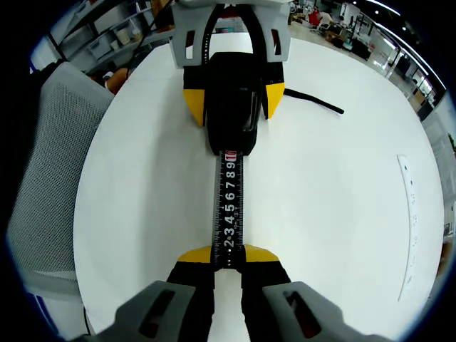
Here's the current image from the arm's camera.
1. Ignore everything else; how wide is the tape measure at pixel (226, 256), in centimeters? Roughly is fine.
Around 2 cm, I'd say.
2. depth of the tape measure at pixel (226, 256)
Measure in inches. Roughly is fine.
I'd say 4 in.
